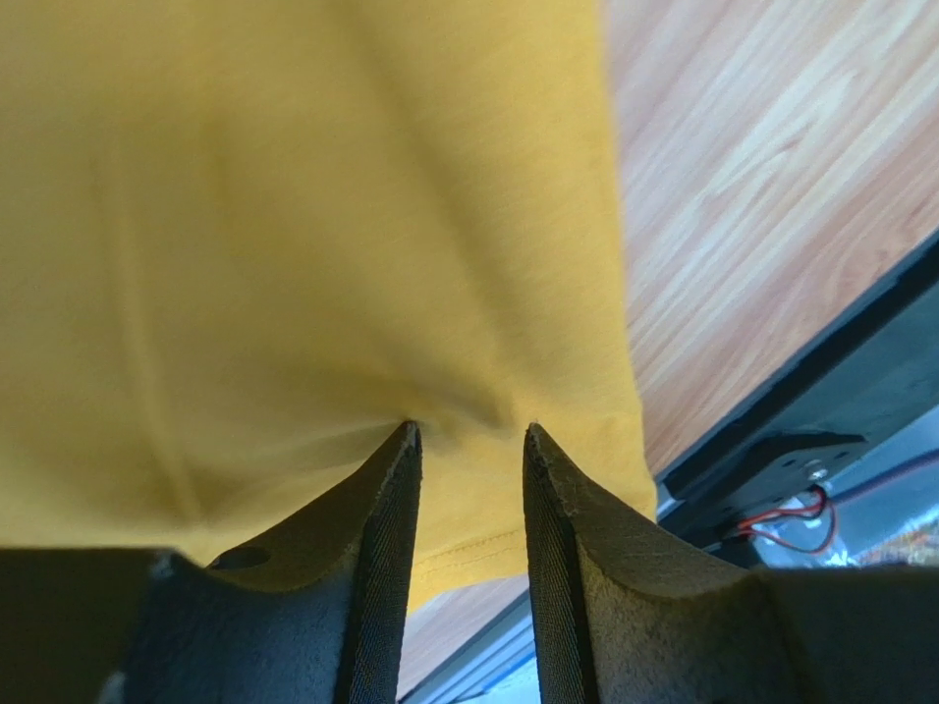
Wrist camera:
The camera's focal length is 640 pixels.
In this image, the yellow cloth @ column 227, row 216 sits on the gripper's left.
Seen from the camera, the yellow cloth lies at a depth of 97 mm.
